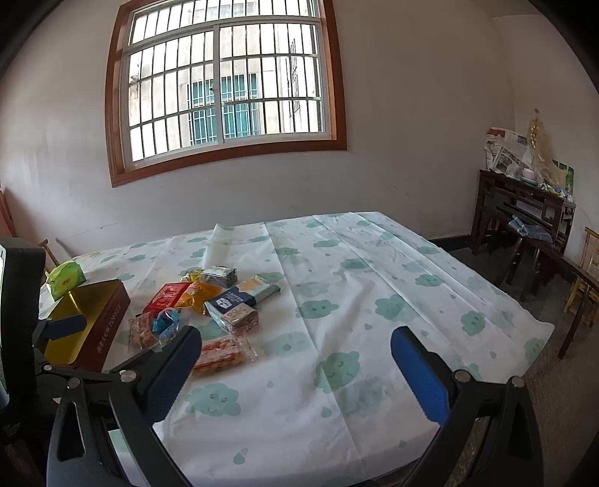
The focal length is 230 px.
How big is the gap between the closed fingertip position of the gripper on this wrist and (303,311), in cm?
22.5

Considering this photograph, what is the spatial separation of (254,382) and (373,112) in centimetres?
159.0

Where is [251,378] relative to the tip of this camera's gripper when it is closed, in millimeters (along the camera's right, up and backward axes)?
(-52, -103, -109)

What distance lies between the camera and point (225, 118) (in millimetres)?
1278

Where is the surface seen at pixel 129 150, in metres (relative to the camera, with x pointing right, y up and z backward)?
(-1.175, 0.772, -1.181)

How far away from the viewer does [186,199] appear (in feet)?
4.146

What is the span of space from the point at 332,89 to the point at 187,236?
1218mm

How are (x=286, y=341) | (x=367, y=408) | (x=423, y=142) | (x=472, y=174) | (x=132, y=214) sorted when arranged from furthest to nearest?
(x=472, y=174), (x=423, y=142), (x=132, y=214), (x=286, y=341), (x=367, y=408)

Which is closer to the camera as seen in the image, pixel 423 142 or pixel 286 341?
pixel 286 341

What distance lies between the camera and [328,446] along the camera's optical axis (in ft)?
0.525

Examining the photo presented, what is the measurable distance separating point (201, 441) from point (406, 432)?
0.663ft

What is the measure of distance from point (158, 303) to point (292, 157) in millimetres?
1182

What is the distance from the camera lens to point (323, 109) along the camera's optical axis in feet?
4.239

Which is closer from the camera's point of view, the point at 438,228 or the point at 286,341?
the point at 286,341

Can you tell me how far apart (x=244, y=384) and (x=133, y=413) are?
0.702ft

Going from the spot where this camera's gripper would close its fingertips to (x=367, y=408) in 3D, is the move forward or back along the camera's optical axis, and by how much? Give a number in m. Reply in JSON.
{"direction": "forward", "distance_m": 0.065}

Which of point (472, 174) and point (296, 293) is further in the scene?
point (472, 174)

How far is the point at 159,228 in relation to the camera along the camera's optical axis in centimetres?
129.2

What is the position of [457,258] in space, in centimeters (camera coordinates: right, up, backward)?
(149.8, 0.8, -173.6)

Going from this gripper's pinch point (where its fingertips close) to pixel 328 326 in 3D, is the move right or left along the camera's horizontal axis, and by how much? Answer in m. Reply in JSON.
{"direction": "right", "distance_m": 0.046}

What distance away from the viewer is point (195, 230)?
4.431 feet

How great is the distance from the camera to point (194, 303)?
34.4 centimetres

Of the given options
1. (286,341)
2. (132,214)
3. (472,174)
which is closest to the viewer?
(286,341)

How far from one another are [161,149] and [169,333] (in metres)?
1.528

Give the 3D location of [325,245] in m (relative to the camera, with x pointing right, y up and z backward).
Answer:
(0.076, 0.034, -0.564)

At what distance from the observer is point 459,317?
0.950 feet

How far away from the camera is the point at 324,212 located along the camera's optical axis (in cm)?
146.7
